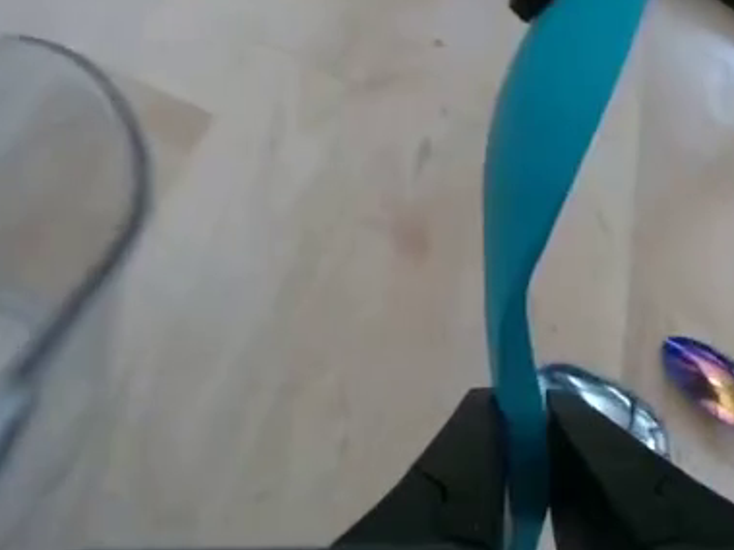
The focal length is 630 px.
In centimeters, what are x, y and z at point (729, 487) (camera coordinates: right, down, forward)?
(14.7, 8.6, 23.3)

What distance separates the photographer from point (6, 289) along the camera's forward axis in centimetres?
19.8

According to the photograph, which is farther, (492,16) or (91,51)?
(492,16)

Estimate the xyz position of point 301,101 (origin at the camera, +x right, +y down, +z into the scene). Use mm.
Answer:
(-25, -70, 264)

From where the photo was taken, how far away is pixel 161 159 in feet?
0.765

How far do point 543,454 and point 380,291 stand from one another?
14.7cm

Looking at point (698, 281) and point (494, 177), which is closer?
point (494, 177)

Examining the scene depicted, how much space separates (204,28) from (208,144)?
58 mm

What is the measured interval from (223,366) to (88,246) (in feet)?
0.187

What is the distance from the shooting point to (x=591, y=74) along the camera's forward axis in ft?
0.247

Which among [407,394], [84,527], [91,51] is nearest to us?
[84,527]

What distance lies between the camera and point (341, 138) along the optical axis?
10.27 inches

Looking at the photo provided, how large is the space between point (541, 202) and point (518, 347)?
21mm

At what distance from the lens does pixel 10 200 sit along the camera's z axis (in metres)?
0.211

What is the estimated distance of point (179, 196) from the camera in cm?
22.8

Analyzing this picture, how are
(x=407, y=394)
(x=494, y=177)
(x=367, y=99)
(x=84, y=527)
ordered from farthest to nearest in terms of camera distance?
(x=367, y=99) > (x=407, y=394) > (x=84, y=527) > (x=494, y=177)

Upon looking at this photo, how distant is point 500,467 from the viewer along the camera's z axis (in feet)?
0.245

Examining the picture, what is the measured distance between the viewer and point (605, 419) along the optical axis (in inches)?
3.41

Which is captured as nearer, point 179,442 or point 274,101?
point 179,442

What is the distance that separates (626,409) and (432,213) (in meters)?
0.108

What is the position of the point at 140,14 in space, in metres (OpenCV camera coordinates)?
(-0.086, -0.101, 0.261)

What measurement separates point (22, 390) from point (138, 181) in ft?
0.255

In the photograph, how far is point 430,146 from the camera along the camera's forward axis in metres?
0.273
